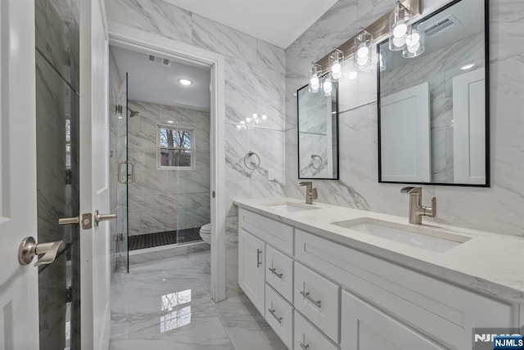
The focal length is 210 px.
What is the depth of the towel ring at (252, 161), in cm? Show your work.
Edge pixels: (252, 151), (252, 170)
Actual size ≈ 18.3 cm
Size in pixels = 170 − 151 = 19 px
Depth = focal length × actual size / size in pixels = 210 × 18.3 / 19 = 202.3 cm
